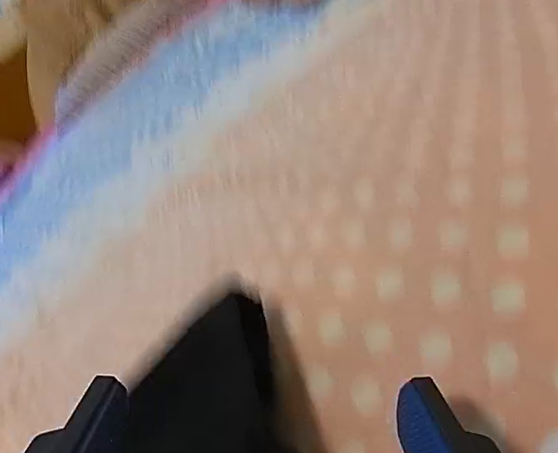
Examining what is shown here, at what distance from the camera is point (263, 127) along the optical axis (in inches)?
15.40

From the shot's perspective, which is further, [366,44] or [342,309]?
[366,44]

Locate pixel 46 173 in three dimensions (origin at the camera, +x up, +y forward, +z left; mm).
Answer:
(132, 1141, 557)

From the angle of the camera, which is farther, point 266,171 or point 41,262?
point 41,262

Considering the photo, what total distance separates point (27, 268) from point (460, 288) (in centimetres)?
71.2

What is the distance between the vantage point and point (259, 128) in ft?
1.31

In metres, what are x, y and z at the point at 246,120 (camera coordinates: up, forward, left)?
(0.095, 0.452, 0.029)

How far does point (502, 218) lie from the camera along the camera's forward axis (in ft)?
0.54

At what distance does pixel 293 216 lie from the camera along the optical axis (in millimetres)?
250

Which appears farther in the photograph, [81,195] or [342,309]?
[81,195]

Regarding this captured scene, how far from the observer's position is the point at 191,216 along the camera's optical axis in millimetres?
369

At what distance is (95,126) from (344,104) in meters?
0.95

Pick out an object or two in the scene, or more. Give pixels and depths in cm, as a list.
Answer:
- bedspread (545, 220): 15.2 cm

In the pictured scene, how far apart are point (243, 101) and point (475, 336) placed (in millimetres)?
413

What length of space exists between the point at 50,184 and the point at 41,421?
2.650 feet

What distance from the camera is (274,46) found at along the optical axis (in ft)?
1.91

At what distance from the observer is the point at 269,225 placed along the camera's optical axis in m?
0.26

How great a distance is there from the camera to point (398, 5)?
1.322ft
